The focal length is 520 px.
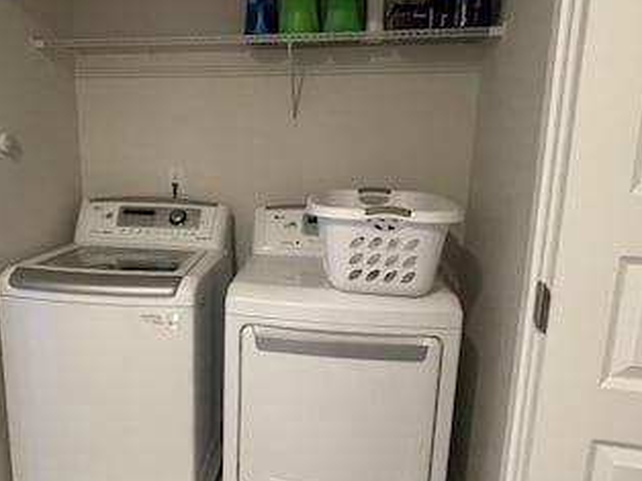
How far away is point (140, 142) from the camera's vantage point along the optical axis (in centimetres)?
215

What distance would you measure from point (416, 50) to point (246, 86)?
66 cm

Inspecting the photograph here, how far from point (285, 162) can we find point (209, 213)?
0.39 meters

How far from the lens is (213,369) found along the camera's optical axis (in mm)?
1819

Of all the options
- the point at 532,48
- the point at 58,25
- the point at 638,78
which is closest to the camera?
the point at 638,78

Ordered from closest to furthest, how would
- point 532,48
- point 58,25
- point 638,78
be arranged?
point 638,78 < point 532,48 < point 58,25

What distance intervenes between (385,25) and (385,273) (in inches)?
38.4

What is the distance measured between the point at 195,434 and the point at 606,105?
54.7 inches

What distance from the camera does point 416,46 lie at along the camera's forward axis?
2.02 metres

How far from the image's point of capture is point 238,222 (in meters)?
2.20

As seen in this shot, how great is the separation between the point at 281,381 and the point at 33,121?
4.24 feet

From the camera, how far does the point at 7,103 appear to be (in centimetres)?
165

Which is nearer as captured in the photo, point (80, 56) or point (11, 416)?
point (11, 416)

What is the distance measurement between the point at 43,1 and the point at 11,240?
3.02 feet

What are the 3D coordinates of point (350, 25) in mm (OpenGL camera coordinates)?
(88, 755, -1878)

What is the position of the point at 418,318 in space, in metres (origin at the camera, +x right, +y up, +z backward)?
(0.25, -0.21, -1.45)

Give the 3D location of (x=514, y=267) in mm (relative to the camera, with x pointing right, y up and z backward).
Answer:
(506, -72, -1503)

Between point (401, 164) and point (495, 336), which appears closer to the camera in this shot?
point (495, 336)

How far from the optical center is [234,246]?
2.18 metres

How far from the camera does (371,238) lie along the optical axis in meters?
1.46

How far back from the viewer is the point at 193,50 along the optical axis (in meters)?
2.05

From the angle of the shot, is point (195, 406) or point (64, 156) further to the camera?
point (64, 156)

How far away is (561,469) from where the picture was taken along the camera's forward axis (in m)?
1.10
